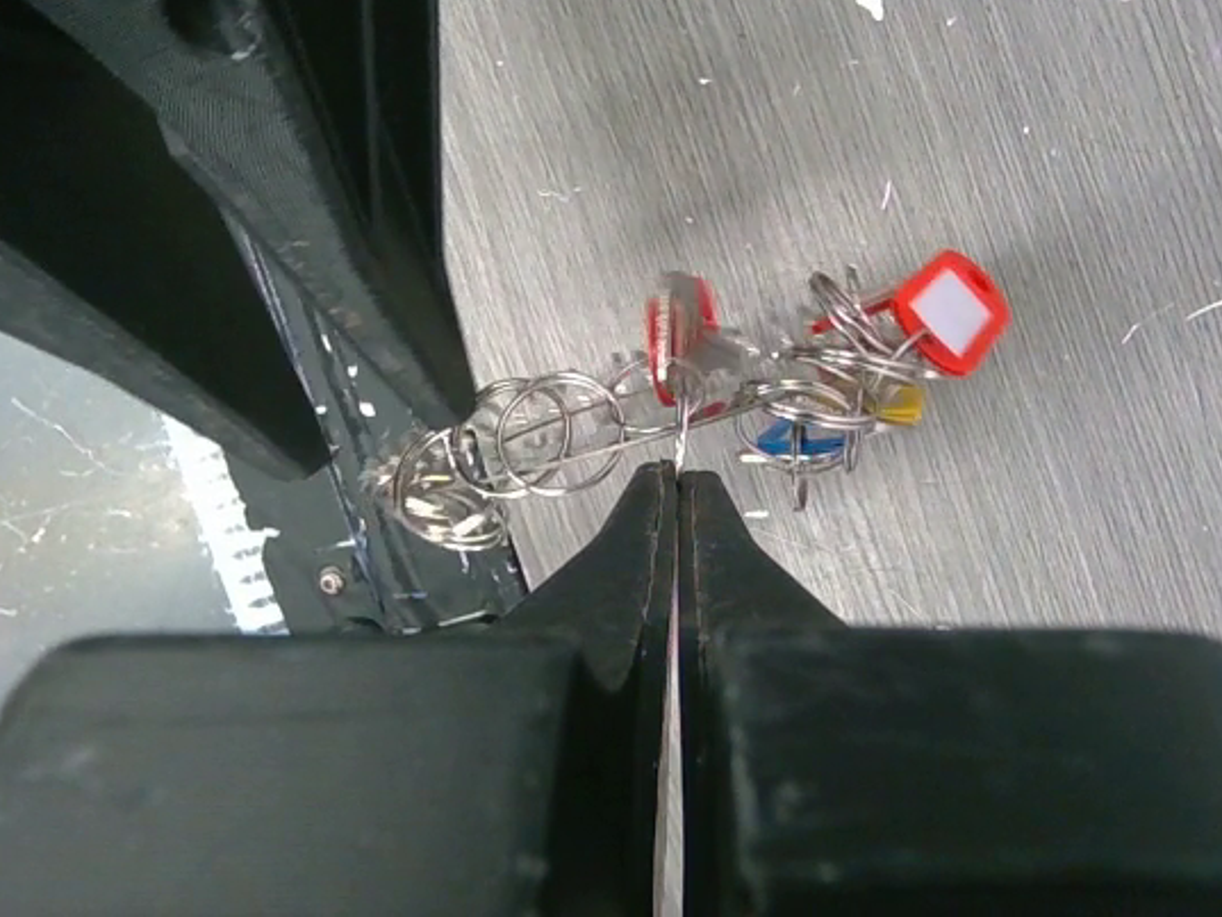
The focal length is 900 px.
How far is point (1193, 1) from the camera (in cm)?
28.9
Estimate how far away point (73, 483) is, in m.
0.382
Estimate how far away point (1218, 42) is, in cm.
28.9
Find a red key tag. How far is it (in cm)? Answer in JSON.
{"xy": [947, 301], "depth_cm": 17.8}
